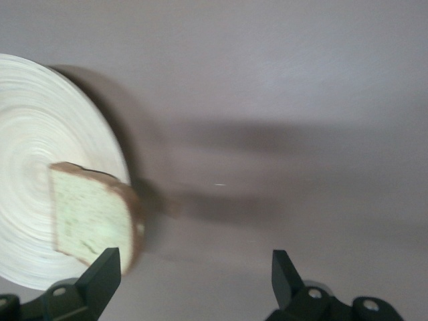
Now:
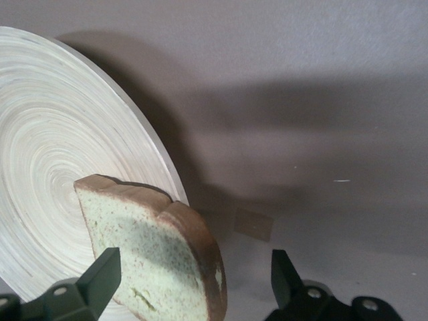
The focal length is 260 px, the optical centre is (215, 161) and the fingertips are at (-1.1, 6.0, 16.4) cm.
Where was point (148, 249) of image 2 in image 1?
[99, 211]
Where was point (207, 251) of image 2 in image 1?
[136, 212]
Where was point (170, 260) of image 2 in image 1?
[113, 217]
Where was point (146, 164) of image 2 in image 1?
[107, 159]
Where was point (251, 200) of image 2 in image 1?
[169, 191]
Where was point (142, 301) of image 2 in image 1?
[87, 248]
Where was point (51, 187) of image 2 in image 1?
[24, 167]
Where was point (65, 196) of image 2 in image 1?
[34, 175]
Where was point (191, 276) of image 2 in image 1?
[125, 226]
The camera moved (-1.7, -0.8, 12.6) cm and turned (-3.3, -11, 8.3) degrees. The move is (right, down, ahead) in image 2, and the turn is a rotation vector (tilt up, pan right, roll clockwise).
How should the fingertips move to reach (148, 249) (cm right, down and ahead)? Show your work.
In image 1: (99, 211)
Lens distortion: small
Corrected for the turn = (99, 211) rotated by (3.3, 11, -8.3) degrees = (162, 205)
Shift in y = 205 − 249 = -44 px
Pixels from centre = 205 − 161 = 44 px
Depth = (focal length × move down − pixels from centre × move ahead) ÷ shift = (260 × (-0.8) − 44 × 12.6) ÷ (-44) = (-208 − 554.4) ÷ (-44) = -762.4 ÷ (-44) = 17.3 cm
Right of the camera = (x − centre x) × depth ÷ focal length = (148 − 215) × 17.3 ÷ 260 = -4.5 cm
Down from the camera = (y − centre y) × depth ÷ focal length = (249 − 161) × 17.3 ÷ 260 = 5.9 cm
From the fingertips = (right, down, depth) − fingertips = (-4.5, 5.9, 17.3) − (-1.1, 6.0, 16.4) = (-3.4, -0.1, 0.9) cm
Between the fingers? maybe
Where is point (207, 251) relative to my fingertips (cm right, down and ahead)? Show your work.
In image 1: (136, 212)
Lens distortion: small
Corrected for the turn = (136, 212) rotated by (3.3, 11, -8.3) degrees = (195, 202)
Shift in y = 202 − 251 = -49 px
Pixels from centre = 202 − 161 = 41 px
Depth = (focal length × move down − pixels from centre × move ahead) ÷ shift = (260 × (-0.8) − 41 × 12.6) ÷ (-49) = (-208 − 516.6) ÷ (-49) = -724.6 ÷ (-49) = 14.8 cm
Right of the camera = (x − centre x) × depth ÷ focal length = (207 − 215) × 14.8 ÷ 260 = -0.5 cm
Down from the camera = (y − centre y) × depth ÷ focal length = (251 − 161) × 14.8 ÷ 260 = 5.1 cm
From the fingertips = (right, down, depth) − fingertips = (-0.5, 5.1, 14.8) − (-1.1, 6.0, 16.4) = (0.6, -0.9, -1.6) cm
Between the fingers? yes
